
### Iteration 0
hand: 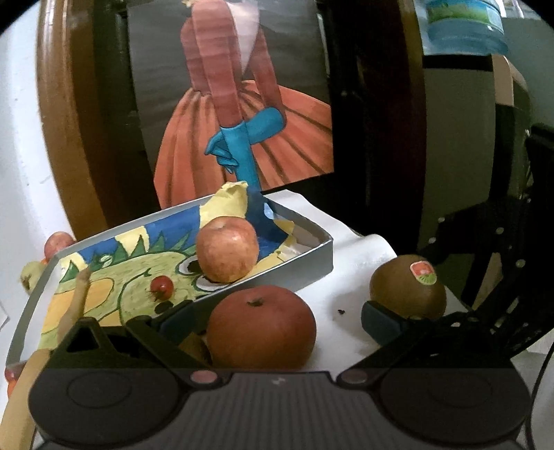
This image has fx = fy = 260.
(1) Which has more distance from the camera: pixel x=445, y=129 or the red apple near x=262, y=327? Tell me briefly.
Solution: Pixel x=445, y=129, by depth.

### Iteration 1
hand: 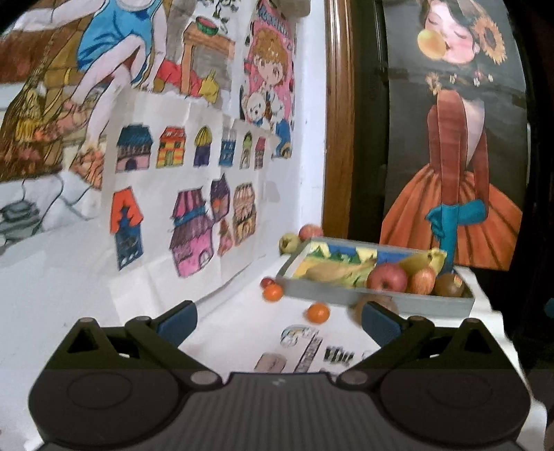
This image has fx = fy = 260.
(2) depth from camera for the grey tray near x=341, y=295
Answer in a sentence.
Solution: It's about 16.0 inches away.
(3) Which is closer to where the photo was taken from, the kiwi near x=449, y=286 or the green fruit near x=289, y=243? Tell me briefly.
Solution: The kiwi, it seems.
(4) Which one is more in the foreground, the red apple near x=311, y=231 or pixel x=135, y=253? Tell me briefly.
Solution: Pixel x=135, y=253.

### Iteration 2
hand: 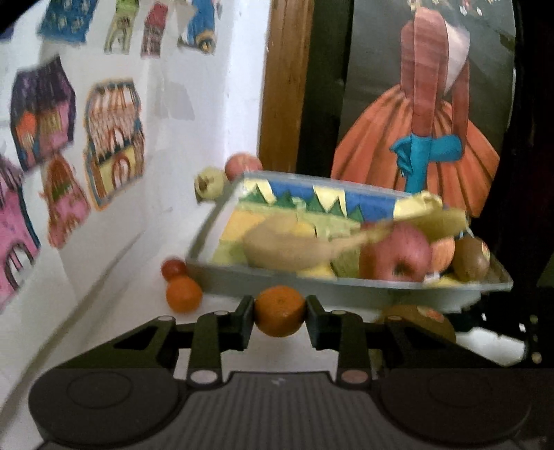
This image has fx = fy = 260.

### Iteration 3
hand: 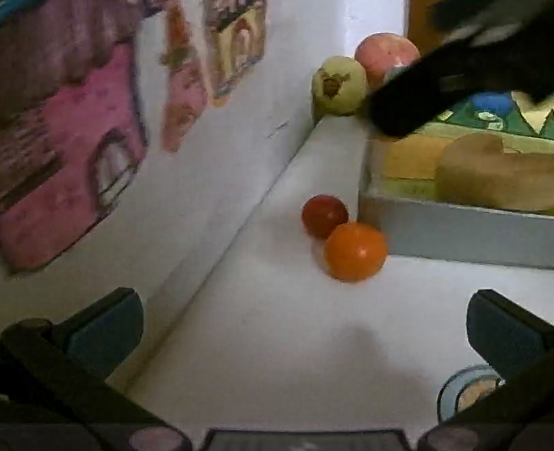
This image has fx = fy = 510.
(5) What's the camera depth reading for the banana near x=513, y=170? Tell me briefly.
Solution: Depth: 9.2 inches.
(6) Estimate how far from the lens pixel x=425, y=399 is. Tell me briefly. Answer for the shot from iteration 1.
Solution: 1.7 inches.

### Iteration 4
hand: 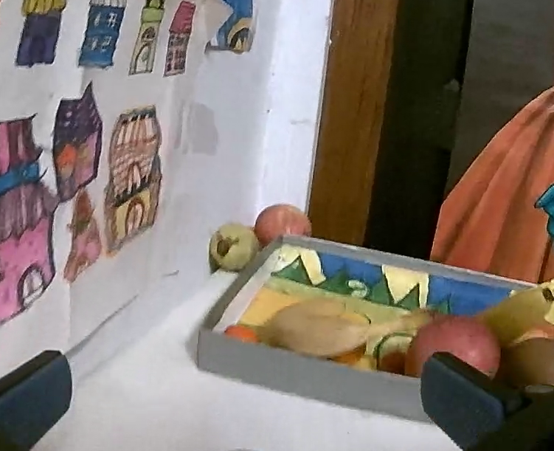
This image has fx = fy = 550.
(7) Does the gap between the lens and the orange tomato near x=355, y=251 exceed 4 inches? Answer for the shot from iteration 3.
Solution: yes
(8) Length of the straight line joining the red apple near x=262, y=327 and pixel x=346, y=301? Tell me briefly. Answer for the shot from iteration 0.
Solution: About 4.2 inches.
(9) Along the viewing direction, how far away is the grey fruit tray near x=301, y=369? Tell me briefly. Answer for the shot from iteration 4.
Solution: Approximately 15.0 inches.
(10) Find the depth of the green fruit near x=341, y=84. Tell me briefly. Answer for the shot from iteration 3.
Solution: Approximately 16.4 inches.
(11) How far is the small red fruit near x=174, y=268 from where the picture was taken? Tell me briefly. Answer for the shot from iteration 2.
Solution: Depth: 8.7 inches.
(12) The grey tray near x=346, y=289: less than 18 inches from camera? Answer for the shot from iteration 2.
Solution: yes
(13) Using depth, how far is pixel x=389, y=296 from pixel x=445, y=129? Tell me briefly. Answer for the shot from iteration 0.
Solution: approx 25.4 inches
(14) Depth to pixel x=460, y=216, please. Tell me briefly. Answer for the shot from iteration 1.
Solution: Estimated at 30.1 inches.
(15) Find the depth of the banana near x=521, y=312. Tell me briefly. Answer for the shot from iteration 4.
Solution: 14.6 inches.
